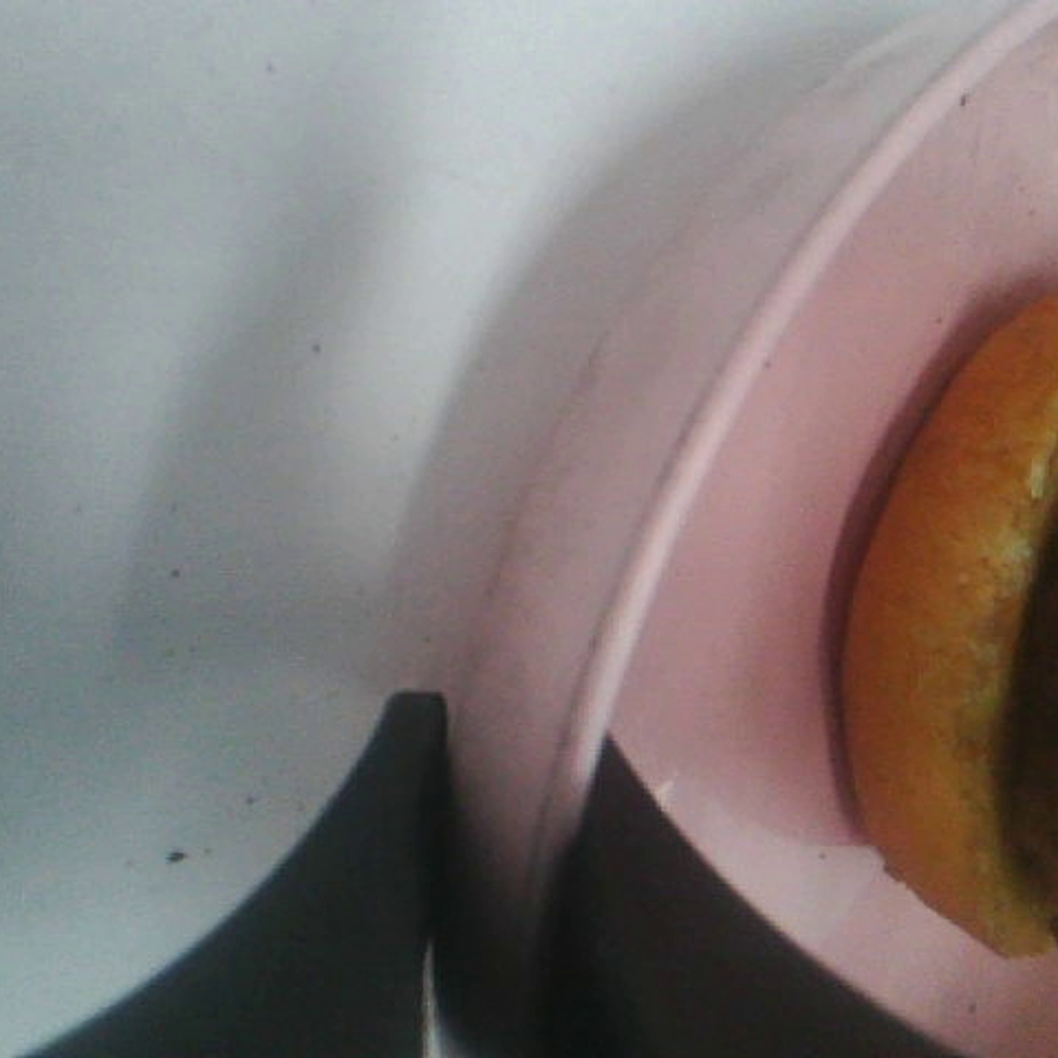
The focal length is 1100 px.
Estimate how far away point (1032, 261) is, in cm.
14.9
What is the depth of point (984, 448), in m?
0.140
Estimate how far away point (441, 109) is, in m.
0.125
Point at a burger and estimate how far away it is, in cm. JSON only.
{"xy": [1015, 660], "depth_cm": 13.3}
